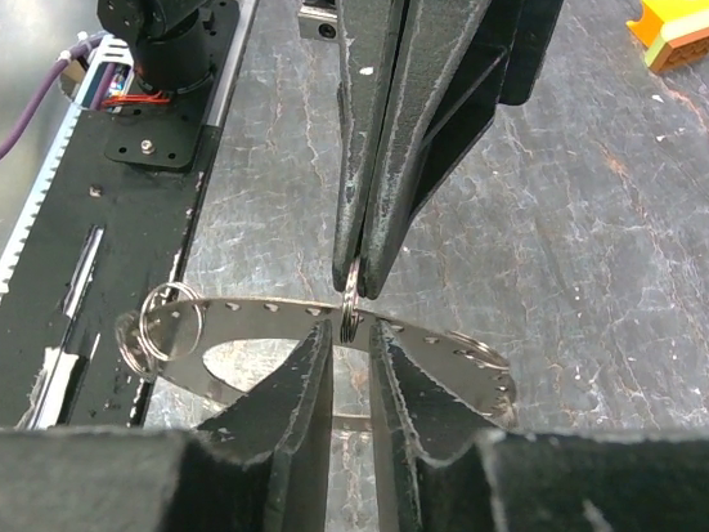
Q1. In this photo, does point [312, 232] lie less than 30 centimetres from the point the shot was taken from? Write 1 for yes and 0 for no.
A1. 0

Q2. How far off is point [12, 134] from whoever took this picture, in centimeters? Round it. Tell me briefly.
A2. Around 43 centimetres.

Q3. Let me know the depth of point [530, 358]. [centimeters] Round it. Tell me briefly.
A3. Around 39 centimetres.

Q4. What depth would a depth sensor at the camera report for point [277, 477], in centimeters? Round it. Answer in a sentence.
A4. The depth is 5 centimetres.

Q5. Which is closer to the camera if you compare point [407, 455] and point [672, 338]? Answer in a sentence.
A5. Point [407, 455] is in front.

